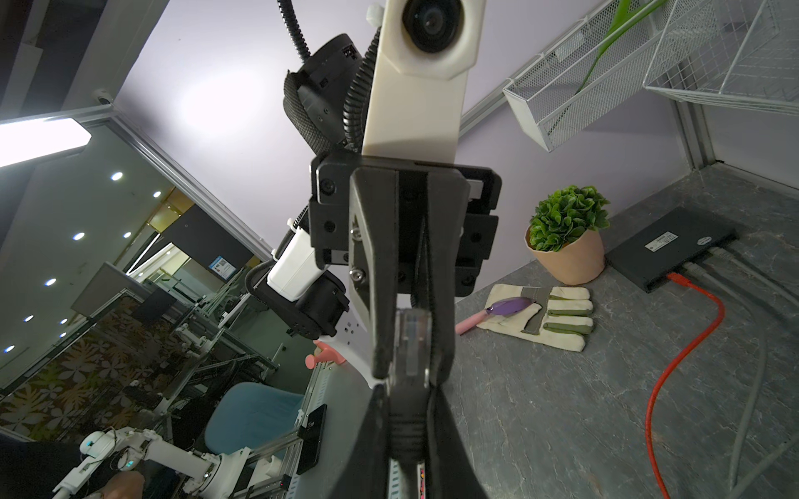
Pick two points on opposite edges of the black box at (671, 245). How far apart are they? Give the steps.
True size ≈ 10.2 cm
Endpoints: (655, 220), (683, 264)
Apparent size = √((683 - 655)² + (264 - 220)²) = 52 px
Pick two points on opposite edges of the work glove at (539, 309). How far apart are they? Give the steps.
True size ≈ 12.3 cm
Endpoints: (531, 341), (545, 288)
Apparent size = √((545 - 531)² + (341 - 288)²) = 55 px
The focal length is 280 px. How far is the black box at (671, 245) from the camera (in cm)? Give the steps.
Depth = focal length × true size / apparent size = 280 × 10.2 / 52 = 54.9 cm
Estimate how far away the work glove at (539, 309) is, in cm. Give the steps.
Depth = focal length × true size / apparent size = 280 × 12.3 / 55 = 62.6 cm
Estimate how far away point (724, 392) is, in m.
0.367
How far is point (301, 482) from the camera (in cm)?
75.4
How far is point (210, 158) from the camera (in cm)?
70.4
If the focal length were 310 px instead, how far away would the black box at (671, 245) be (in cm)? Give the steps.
Depth = focal length × true size / apparent size = 310 × 10.2 / 52 = 60.8 cm
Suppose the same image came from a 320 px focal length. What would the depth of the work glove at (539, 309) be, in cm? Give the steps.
Depth = focal length × true size / apparent size = 320 × 12.3 / 55 = 71.6 cm
